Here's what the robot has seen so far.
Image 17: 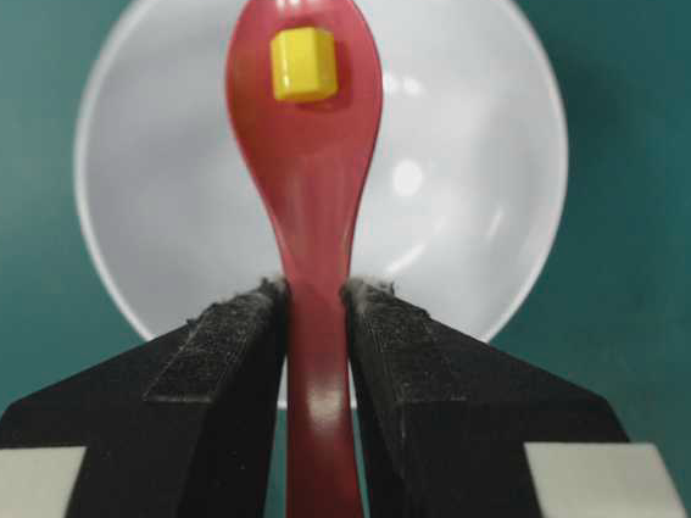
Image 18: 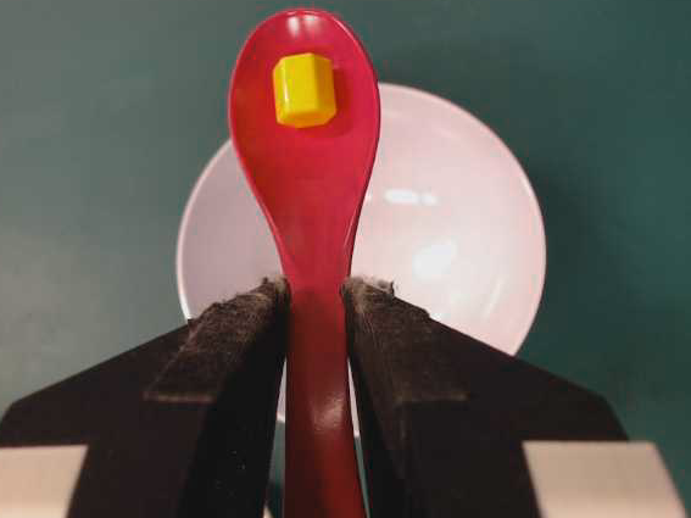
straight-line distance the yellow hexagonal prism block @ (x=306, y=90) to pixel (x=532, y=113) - 28.3 cm
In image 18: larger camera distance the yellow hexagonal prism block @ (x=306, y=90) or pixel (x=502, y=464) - the yellow hexagonal prism block @ (x=306, y=90)
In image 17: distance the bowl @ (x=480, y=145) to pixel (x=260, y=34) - 13.1 cm
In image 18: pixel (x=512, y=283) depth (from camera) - 33.3 cm
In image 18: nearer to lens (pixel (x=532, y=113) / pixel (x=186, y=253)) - pixel (x=186, y=253)
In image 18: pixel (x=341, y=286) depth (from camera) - 14.9 cm
